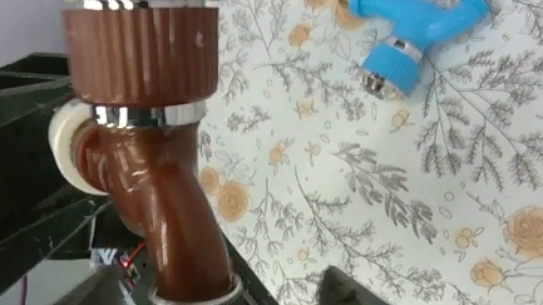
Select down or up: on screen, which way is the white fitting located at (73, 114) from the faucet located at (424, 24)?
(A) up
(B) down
(B)
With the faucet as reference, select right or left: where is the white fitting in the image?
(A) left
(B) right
(A)
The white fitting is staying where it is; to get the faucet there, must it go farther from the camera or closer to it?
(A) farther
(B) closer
(B)
